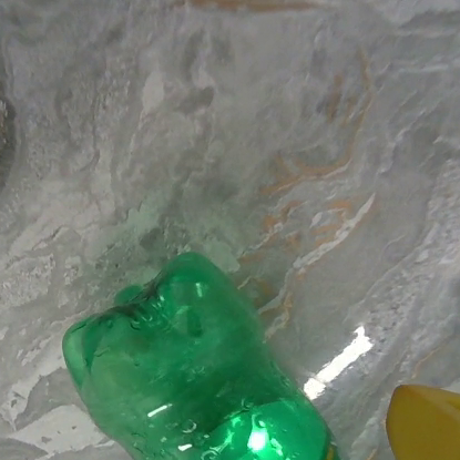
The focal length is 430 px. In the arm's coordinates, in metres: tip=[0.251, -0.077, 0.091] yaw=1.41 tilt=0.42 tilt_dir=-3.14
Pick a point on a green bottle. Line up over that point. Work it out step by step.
Green bottle: pixel (175, 374)
Where the gripper would land: (183, 365)
Offset right in the picture ≈ -0.002 m
Offset up in the picture ≈ -0.002 m
Picture right, in the arm's axes = (cos(yaw), sin(yaw)) = (cos(1.41), sin(1.41)) = (0.160, 0.987)
Picture up, in the arm's axes = (-sin(yaw), cos(yaw)) = (-0.987, 0.160)
Move = offset right * picture right + offset up * picture up = -0.002 * (0.160, 0.987) + (-0.002) * (-0.987, 0.160) = (0.002, -0.002) m
Goal = tip + move = (0.251, -0.077) + (0.002, -0.002) = (0.253, -0.079) m
Distance to move = sqrt(0.002^2 + (-0.002)^2) = 0.003 m
Lined up already (within 0.02 m)? 0.003 < 0.02, so yes
